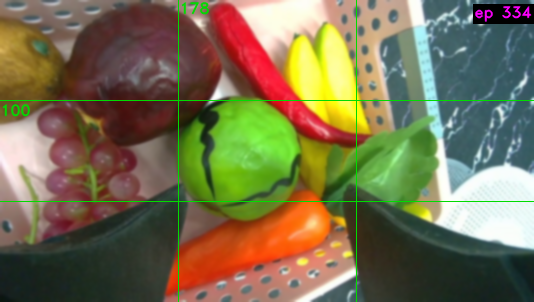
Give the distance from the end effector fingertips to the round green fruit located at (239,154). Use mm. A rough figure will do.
23 mm
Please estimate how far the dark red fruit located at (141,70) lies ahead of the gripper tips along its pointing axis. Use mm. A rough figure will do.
36 mm
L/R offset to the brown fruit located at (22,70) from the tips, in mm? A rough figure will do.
115 mm to the left
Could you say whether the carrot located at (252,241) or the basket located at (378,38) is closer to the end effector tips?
The carrot
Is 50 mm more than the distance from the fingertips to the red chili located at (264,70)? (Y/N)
N
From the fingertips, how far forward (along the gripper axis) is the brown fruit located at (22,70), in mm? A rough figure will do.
34 mm
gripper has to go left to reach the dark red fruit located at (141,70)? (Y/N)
Y
